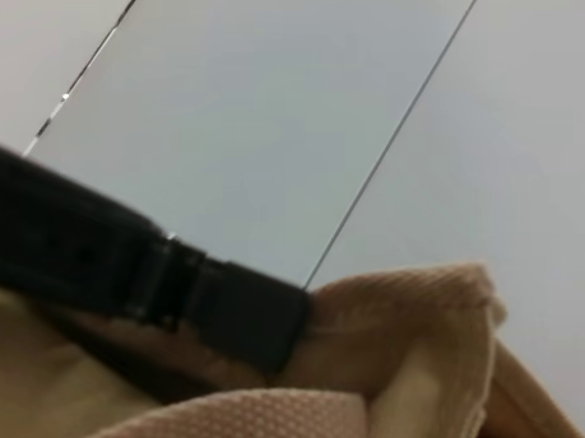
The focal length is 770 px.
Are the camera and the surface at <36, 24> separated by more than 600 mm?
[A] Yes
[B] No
A
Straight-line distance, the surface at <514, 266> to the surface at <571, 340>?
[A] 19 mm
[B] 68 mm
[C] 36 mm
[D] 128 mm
B
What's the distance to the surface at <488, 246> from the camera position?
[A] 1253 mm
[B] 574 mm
B
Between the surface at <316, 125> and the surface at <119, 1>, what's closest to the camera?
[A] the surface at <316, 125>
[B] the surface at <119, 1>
A
